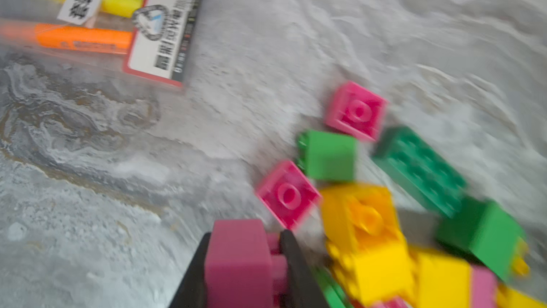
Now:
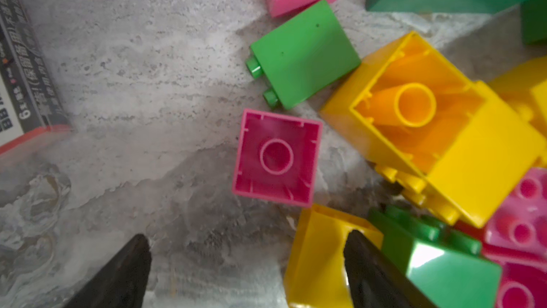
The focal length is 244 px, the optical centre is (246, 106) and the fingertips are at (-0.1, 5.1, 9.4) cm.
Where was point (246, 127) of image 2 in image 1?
[285, 169]
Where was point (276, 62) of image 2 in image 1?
[315, 149]
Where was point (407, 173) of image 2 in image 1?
[348, 251]
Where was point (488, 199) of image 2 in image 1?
[374, 293]
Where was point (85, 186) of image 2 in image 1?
[166, 127]
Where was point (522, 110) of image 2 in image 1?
[412, 263]
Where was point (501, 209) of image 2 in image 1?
out of view
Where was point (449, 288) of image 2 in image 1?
out of view
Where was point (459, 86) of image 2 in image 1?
[394, 228]
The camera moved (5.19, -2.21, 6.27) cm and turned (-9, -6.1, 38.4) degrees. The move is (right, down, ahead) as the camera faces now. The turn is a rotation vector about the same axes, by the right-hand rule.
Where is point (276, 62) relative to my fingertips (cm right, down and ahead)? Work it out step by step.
In image 1: (315, 149)
Lens distortion: small
With the camera's turn undone = (315, 149) rotated by (9, 6.1, -38.4) degrees = (342, 51)
Parallax in x = 342 - 276 = 66 px
Pixels from centre = 342 - 246 = 96 px
Depth = (focal length * move right - pixels from centre * move ahead) / parallax = (244 * 5.19 - 96 * 6.27) / 66 = (1266.36 - 601.92) / 66 = 664.44 / 66 = 10.1 cm
Right of the camera = (x - centre x) * depth / focal length = (276 - 246) * 10.1 / 244 = 1.2 cm
Down from the camera = (y - centre y) * depth / focal length = (62 - 106) * 10.1 / 244 = -1.8 cm
From the fingertips = (right, down, depth) - fingertips = (1.2, -1.8, 10.1) - (-0.1, 5.1, 9.4) = (1.3, -6.9, 0.7) cm
Between the fingers? no
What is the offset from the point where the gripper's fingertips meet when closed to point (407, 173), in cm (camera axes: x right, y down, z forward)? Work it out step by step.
In image 1: (348, 251)
Lens distortion: small, but non-square pixels can throw off triangulation
Estimated depth ~ 8.8 cm
Right of the camera ~ 5.9 cm
Down from the camera ~ 2.2 cm
From the fingertips = (right, down, depth) - fingertips = (5.9, 2.2, 8.8) - (-0.1, 5.1, 9.4) = (6.0, -2.9, -0.6) cm
Between the fingers? no
